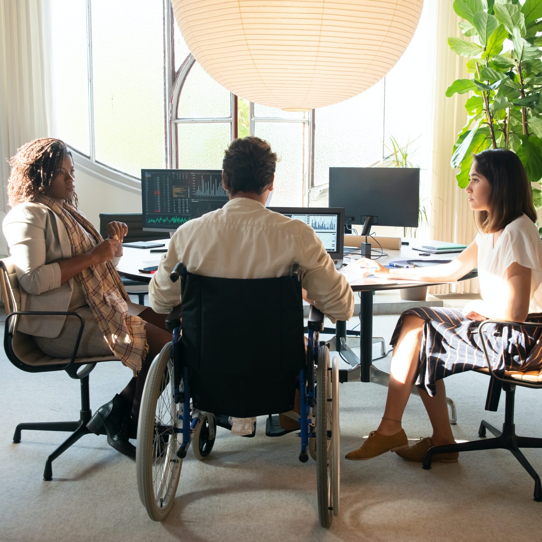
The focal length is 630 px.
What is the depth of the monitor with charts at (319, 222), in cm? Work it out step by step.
Edge pixels: (269, 208), (343, 208)
Actual size ≈ 33.7 cm
Size in the image = 343 - 269 = 74 px
Depth = focal length × actual size / size in the image = 630 × 33.7 / 74 = 286.9 cm
